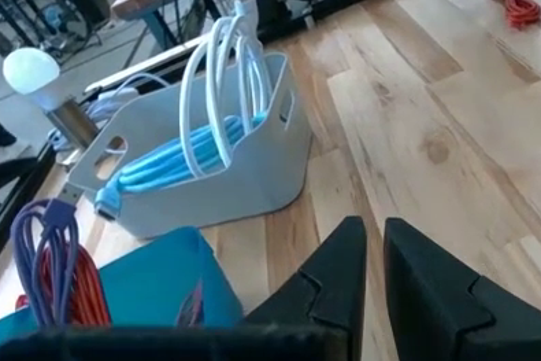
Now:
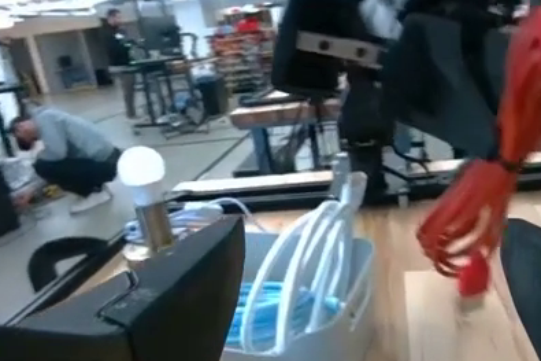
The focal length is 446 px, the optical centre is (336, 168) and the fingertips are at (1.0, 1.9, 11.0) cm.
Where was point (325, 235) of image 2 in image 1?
[230, 51]
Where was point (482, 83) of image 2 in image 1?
out of view
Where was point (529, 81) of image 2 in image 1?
out of view
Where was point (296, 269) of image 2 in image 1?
[212, 89]
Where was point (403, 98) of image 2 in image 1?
out of view
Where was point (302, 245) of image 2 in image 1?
[209, 64]
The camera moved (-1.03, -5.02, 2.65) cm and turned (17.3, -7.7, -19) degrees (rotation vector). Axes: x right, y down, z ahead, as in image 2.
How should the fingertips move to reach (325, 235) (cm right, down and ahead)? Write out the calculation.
Match in image 1: (230, 51)
Lens distortion: small
With the camera's turn undone = (230, 51) rotated by (-17.3, 7.7, 19) degrees = (314, 170)
Shift in y = 170 − 235 = -65 px
Pixels from centre = 170 − 168 = 2 px
Depth = (focal length × move down − pixels from centre × move ahead) ÷ shift = (446 × (-5.02) − 2 × 2.65) ÷ (-65) = (-2238.92 − 5.3) ÷ (-65) = -2244.22 ÷ (-65) = 34.5 cm
Right of the camera = (x − centre x) × depth ÷ focal length = (325 − 336) × 34.5 ÷ 446 = -0.9 cm
Down from the camera = (y − centre y) × depth ÷ focal length = (235 − 168) × 34.5 ÷ 446 = 5.2 cm
Offset = (right, down, depth) − fingertips = (-0.9, 5.2, 34.5) − (1.0, 1.9, 11.0) = (-1.9, 3.3, 23.5) cm
Would the fingertips close on that exact spot? no
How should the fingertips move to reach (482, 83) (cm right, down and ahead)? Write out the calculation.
Match in image 1: out of view, so can't triangulate
Depth ≈ 22.1 cm
Right of the camera = (x − centre x) × depth ÷ focal length = (482 − 336) × 22.1 ÷ 446 = 7.2 cm
Down from the camera = (y − centre y) × depth ÷ focal length = (83 − 168) × 22.1 ÷ 446 = -4.2 cm
Offset = (right, down, depth) − fingertips = (7.2, -4.2, 22.1) − (1.0, 1.9, 11.0) = (6.2, -6.1, 11.1) cm
Would the fingertips close on that exact spot? no
